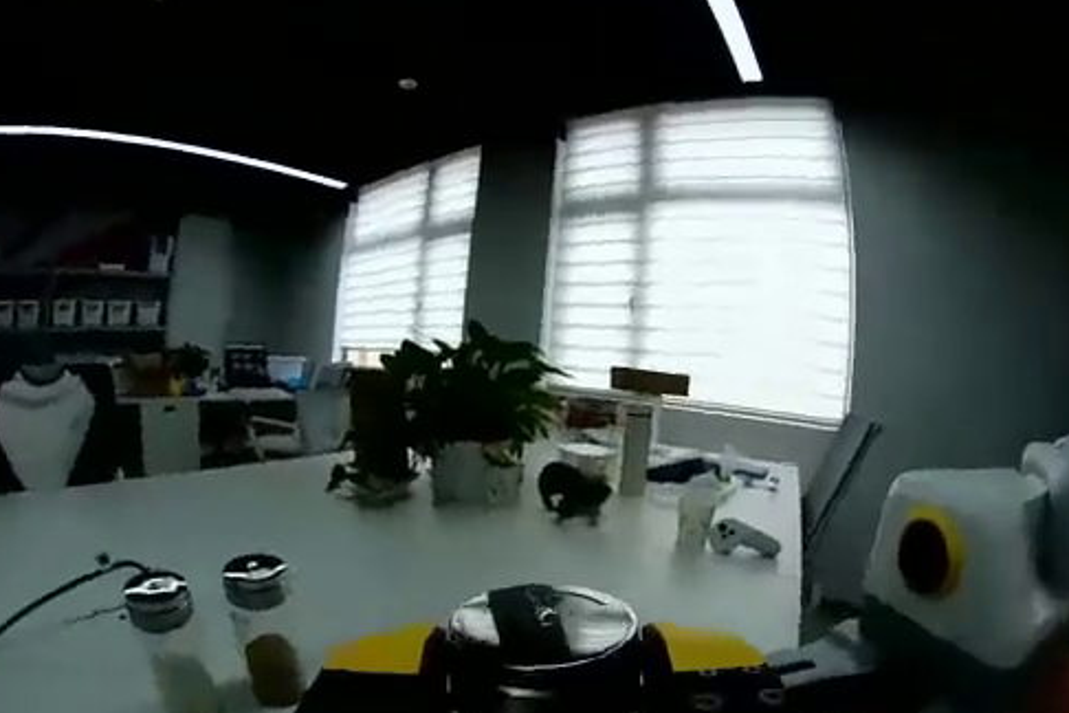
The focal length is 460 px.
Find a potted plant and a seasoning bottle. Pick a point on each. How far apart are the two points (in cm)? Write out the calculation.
Potted plant: at (478, 401), depth ≈ 89.0 cm
Seasoning bottle: at (254, 577), depth ≈ 27.6 cm
Difference in the image plane ≈ 17.6 cm
Depth difference = 89.0 - 27.6 = 61.4 cm
Total distance = sqrt(difference in the image plane^2 + depth difference^2) = sqrt(17.6^2 + 61.4^2) = 63.9 cm
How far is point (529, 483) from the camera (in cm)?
113.8
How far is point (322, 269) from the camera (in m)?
4.072
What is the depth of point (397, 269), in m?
3.483
